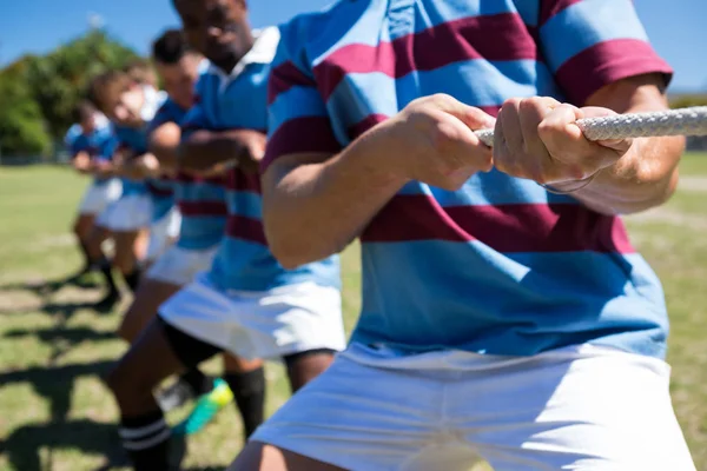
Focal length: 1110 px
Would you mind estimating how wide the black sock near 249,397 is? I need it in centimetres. Roughly 8.8 centimetres.
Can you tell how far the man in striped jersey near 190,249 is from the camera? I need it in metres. Roughly 3.403 metres.
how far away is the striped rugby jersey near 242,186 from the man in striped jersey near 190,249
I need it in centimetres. Roughly 51.9 centimetres.
